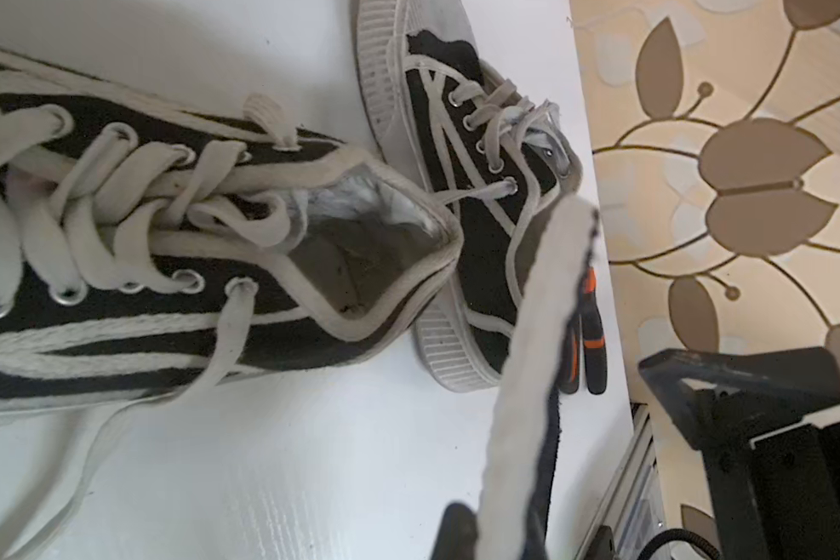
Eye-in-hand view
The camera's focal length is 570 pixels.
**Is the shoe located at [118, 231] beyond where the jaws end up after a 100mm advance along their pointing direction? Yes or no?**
No.

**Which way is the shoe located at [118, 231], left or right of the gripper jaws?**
Left.

